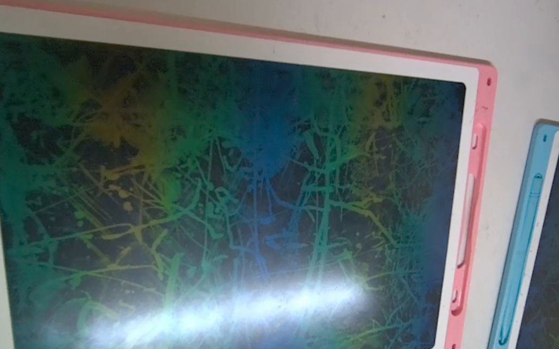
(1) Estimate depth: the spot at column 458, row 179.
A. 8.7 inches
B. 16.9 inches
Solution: A
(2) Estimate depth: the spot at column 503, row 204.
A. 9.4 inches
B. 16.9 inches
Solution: A
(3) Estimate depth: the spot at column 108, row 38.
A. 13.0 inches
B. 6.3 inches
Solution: B
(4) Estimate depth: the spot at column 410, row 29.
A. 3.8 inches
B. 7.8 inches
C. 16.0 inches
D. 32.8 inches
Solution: B
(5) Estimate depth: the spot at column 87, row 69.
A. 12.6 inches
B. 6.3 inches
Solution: B
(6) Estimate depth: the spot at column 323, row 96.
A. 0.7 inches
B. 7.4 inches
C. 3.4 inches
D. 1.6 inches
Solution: B
